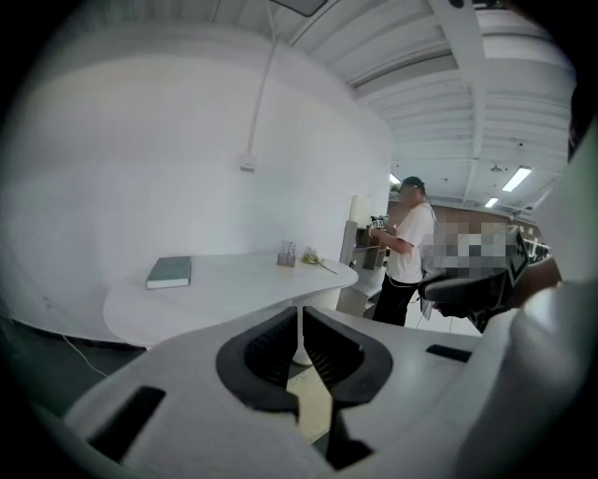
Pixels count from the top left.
Q1. Which is nearer in depth, the spot at pixel (360,141) or the spot at pixel (262,171)?
A1. The spot at pixel (262,171)

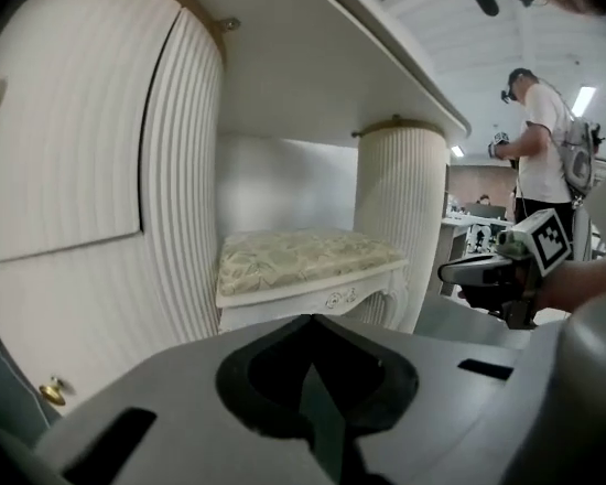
Q2. Which is nearer in depth, the spot at pixel (421,273) or the spot at pixel (293,98)?
A2. The spot at pixel (293,98)

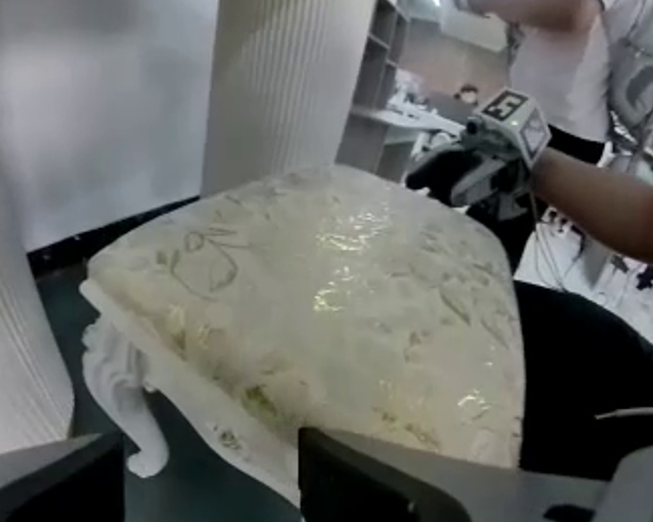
Q3. Which is nearer in depth, the spot at pixel (9,129) or the spot at pixel (402,31)?
A3. The spot at pixel (9,129)

